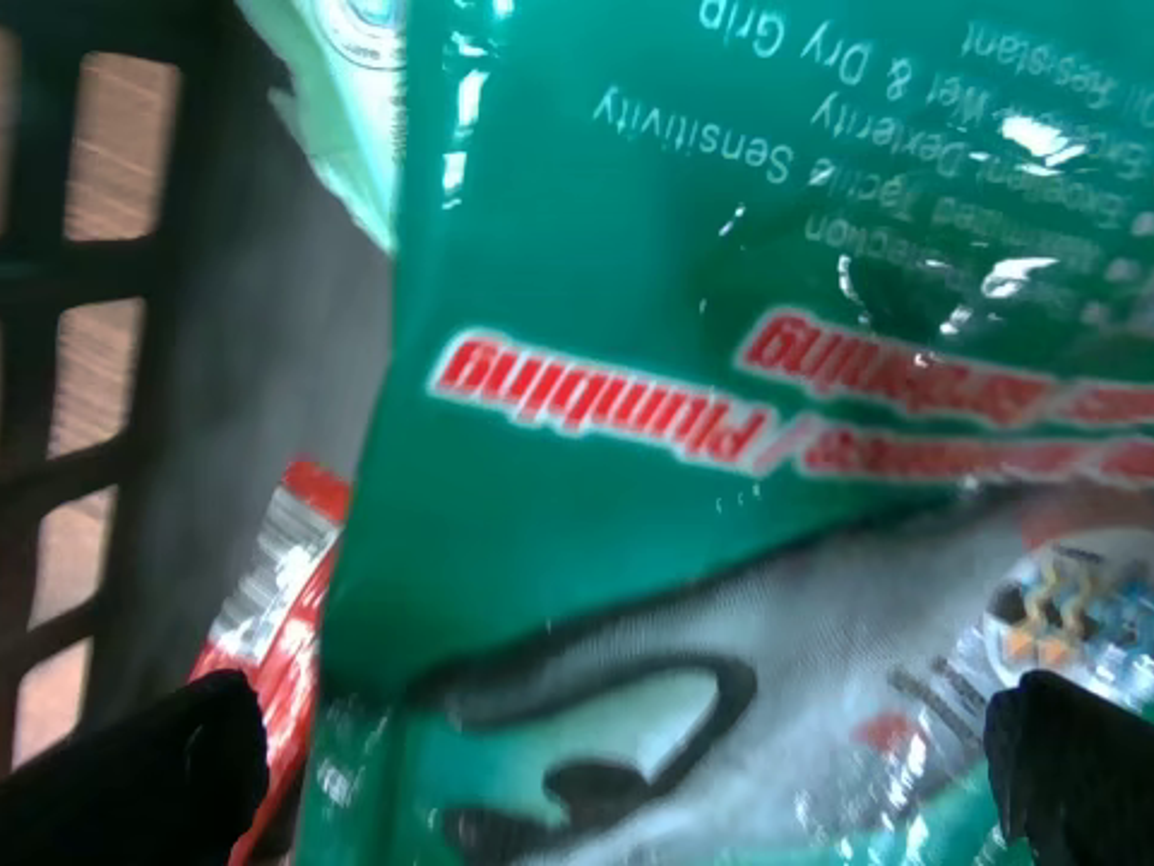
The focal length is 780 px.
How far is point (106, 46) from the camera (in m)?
0.102
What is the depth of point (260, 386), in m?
0.144
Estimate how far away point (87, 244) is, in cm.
11.4
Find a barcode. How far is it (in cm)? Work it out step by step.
Position in the image: (296, 532)
Edge pixels: (235, 655), (309, 507)
Size in pixels = √((309 − 235)² + (655 − 507)²) = 165 px
True size ≈ 3.3 cm
Distance from the camera = focal length × true size / size in pixels = 780 × 3.3 / 165 = 15.6 cm
